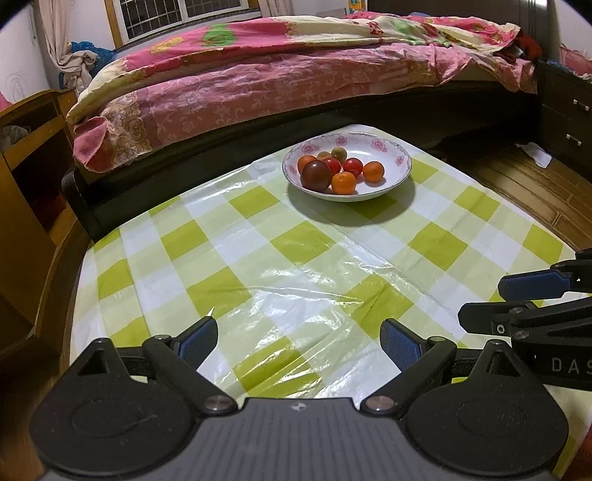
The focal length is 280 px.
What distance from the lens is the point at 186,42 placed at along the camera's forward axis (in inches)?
15.16

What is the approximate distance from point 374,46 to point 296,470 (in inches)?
26.66

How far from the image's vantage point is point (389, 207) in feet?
1.100

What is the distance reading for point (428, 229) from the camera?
30.0 centimetres

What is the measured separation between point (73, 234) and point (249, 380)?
926 millimetres

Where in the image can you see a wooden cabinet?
(26, 155)

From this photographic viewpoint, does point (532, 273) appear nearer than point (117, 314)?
Yes

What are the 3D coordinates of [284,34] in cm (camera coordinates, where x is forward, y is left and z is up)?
(42.3, 2.8, 44.6)

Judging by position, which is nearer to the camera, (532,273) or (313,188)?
(532,273)

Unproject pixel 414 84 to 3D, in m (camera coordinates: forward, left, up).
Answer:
(0.511, -0.273, 0.401)

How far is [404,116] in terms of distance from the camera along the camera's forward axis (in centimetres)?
54.8

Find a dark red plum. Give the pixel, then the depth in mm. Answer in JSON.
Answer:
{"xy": [316, 175], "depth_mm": 332}

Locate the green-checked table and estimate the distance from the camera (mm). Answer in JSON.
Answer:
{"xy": [303, 266], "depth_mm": 286}

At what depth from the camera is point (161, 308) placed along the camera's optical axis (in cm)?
26.5

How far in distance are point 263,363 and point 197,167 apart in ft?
1.075

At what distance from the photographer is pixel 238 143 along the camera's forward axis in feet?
1.368

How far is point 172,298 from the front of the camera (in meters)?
0.273

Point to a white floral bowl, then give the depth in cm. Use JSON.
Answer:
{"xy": [401, 162], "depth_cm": 35.8}

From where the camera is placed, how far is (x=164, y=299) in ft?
0.896

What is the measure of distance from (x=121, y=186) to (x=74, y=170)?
0.089m

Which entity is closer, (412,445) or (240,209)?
(412,445)
